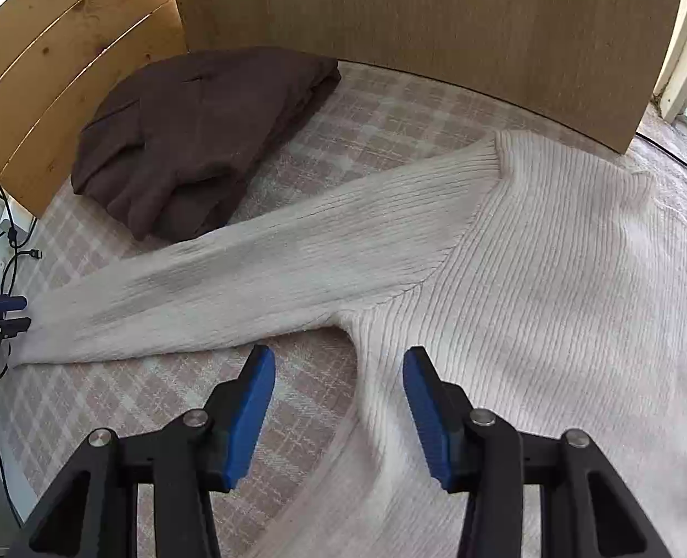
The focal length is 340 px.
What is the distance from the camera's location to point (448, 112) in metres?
0.261

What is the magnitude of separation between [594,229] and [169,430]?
0.905 feet

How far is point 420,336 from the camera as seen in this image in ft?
0.644

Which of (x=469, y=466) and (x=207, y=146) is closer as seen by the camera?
(x=469, y=466)

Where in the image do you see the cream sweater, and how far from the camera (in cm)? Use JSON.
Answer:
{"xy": [556, 283], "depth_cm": 19.3}

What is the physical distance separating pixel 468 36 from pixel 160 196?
27.2cm

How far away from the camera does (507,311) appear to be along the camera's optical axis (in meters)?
0.193

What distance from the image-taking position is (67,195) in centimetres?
33.3

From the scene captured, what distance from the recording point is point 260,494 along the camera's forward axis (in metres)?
0.173

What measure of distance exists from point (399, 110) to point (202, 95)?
18.2 centimetres

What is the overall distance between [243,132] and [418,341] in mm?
187

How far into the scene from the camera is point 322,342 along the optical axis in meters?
0.205

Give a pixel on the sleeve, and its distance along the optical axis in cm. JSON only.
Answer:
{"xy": [226, 283], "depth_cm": 23.1}

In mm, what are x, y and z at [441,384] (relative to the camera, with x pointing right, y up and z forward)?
(29, -31, 93)

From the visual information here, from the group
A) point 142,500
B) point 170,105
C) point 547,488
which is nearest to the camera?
point 547,488

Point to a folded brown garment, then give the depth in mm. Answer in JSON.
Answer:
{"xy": [205, 135], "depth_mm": 231}

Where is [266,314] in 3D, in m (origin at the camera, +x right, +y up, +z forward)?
(-0.051, -0.023, 0.218)

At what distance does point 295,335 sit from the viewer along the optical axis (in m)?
0.210

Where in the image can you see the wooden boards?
(51,81)

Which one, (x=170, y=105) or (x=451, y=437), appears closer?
(x=451, y=437)

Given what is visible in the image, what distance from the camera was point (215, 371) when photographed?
208mm

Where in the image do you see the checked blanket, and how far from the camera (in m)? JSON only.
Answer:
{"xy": [171, 393], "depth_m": 0.206}
